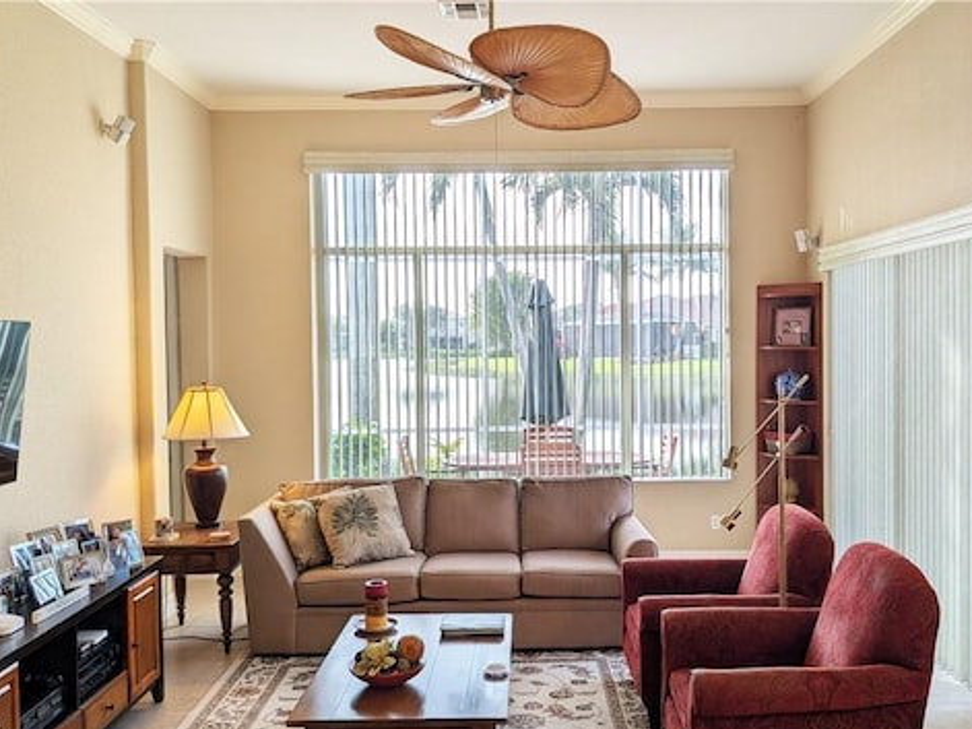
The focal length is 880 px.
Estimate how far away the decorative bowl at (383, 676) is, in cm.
305.3
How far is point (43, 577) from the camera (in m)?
3.330
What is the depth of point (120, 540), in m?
3.922
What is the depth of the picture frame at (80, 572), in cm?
355.9
